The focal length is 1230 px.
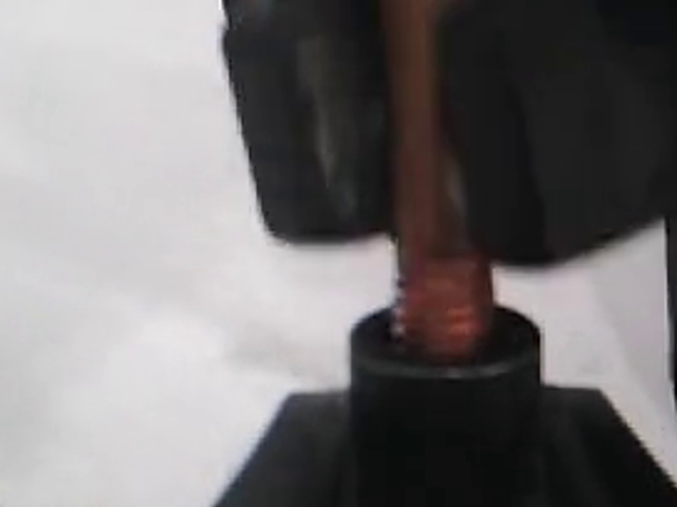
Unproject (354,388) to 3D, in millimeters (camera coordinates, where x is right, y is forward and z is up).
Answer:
(1, 105, -11)

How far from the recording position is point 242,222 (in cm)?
44.6

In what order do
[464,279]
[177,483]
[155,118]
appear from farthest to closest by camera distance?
[155,118] → [177,483] → [464,279]

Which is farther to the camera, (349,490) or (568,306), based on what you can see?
(568,306)

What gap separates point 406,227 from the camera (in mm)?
103

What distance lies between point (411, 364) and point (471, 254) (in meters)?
0.011

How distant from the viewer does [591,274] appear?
50.0 cm

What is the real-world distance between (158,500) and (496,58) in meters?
0.288

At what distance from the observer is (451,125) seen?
10.0 cm

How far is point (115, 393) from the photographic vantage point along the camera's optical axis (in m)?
0.383

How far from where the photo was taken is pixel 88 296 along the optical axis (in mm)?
402

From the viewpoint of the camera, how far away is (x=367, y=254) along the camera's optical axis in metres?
0.457

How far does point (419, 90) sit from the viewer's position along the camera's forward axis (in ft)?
0.326

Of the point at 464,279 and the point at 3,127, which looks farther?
the point at 3,127

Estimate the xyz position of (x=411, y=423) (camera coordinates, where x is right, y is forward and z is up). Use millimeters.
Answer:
(6, 101, -14)

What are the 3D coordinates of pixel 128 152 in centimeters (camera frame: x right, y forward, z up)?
(-7.6, 44.9, 3.7)

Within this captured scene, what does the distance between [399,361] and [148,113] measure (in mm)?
377

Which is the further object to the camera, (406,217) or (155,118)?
(155,118)

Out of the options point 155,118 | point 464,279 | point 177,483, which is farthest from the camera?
point 155,118

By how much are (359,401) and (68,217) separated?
0.329m

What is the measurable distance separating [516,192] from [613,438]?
22mm

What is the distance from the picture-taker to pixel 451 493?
0.101 metres

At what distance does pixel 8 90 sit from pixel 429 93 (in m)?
0.373
